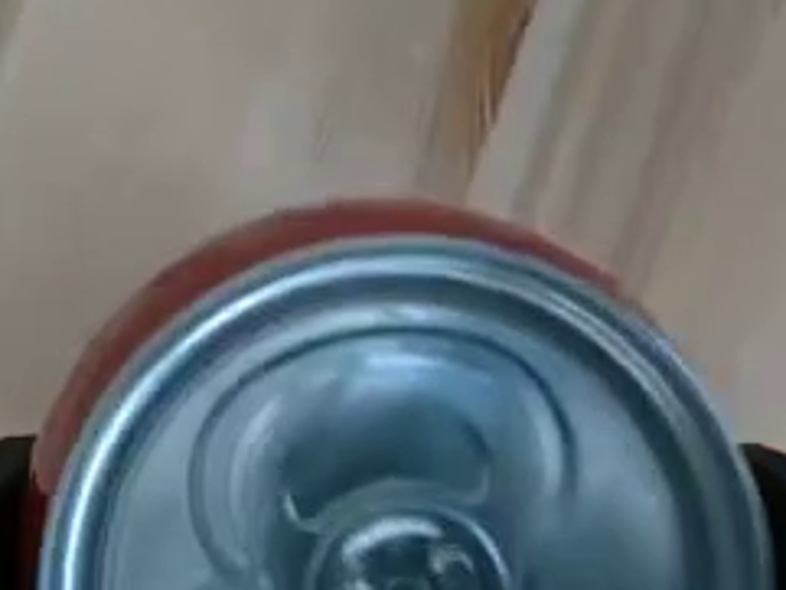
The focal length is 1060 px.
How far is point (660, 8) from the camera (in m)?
0.209
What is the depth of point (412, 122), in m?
0.206
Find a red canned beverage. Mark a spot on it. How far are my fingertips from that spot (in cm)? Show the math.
Where the fingertips would meet: pixel (413, 482), depth ~ 10.9 cm
Red canned beverage: pixel (402, 565), depth ~ 8.1 cm
Forward = object depth - fingertip depth = 8.1 - 10.9 = -2.8 cm
Right of the fingertips ~ -0.4 cm
Down from the fingertips ~ 0.2 cm
Distance = sqrt(forward**2 + right**2 + down**2) = sqrt((-2.8)**2 + (-0.4)**2 + 0.2**2) = 2.8 cm
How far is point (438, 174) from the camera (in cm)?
20.5
